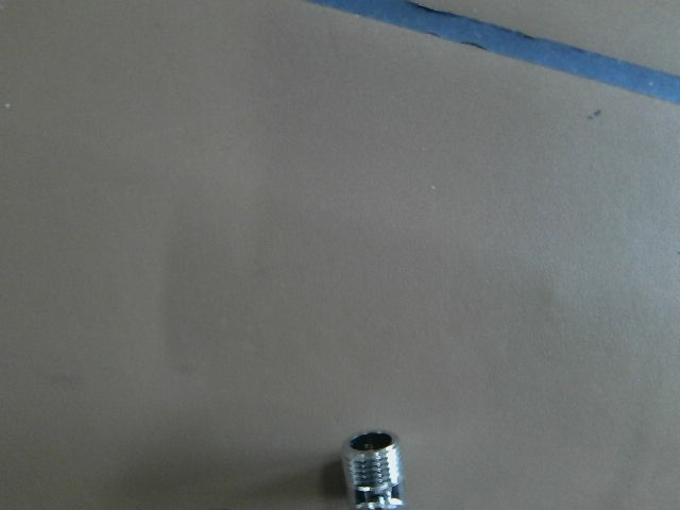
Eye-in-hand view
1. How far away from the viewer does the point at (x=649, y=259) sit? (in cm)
The point at (x=649, y=259) sits about 19cm away.
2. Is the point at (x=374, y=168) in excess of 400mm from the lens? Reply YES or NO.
NO
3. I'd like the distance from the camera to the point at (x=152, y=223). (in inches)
Around 7in.
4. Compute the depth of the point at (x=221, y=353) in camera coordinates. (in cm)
It's 19cm away.
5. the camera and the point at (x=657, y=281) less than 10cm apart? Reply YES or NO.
NO
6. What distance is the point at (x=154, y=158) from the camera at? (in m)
About 0.19m from the camera.
